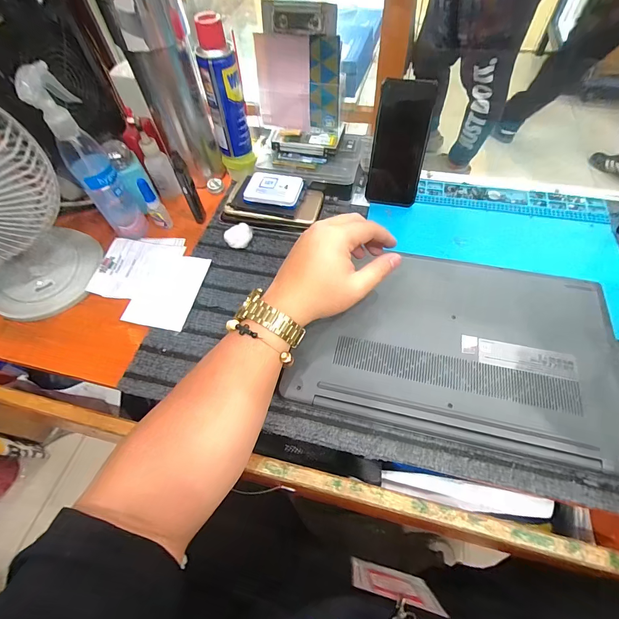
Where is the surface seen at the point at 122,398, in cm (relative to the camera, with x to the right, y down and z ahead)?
(-25.9, 12.4, 46.5)

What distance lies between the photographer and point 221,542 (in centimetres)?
47.0

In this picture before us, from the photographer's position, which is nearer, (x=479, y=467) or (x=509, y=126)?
(x=479, y=467)

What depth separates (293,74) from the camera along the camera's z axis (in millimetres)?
474

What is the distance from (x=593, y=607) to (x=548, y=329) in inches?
15.97

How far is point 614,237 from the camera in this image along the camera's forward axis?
0.47 meters

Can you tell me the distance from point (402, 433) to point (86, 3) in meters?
0.69

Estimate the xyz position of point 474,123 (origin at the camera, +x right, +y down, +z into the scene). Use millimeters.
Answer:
(711, -800, 1431)

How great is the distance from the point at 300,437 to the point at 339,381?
0.07 m

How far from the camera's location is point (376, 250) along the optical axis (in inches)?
15.61

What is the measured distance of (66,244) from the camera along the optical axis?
1.578 feet

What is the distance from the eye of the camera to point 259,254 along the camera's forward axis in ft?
1.62

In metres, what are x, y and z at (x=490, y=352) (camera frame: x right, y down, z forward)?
(0.201, 0.048, 0.368)

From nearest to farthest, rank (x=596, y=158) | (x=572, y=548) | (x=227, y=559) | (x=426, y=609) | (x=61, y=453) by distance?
(x=572, y=548)
(x=426, y=609)
(x=227, y=559)
(x=61, y=453)
(x=596, y=158)

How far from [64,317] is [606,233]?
0.77m

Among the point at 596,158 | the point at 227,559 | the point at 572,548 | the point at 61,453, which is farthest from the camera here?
the point at 596,158

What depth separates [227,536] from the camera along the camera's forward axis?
0.48 m

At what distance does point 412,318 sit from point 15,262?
1.755 ft

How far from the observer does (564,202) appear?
0.51 meters

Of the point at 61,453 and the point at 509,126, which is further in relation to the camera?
the point at 509,126

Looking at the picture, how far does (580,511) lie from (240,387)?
406 millimetres

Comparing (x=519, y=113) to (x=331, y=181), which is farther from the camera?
(x=519, y=113)

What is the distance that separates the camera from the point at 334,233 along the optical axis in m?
0.33
